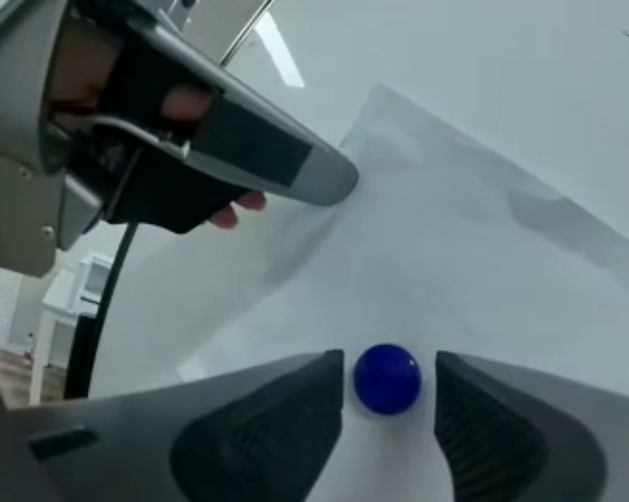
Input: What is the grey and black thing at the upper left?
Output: It looks like another gripper, with someone's fingertips showing beside it.
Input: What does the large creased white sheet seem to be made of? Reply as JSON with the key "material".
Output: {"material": "paper"}
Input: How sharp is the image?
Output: Somewhat soft and slightly blurry.
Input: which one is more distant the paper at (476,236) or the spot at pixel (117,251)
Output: spot at pixel (117,251)
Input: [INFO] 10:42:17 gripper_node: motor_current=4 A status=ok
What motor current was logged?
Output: The logged motor current was 4 A.
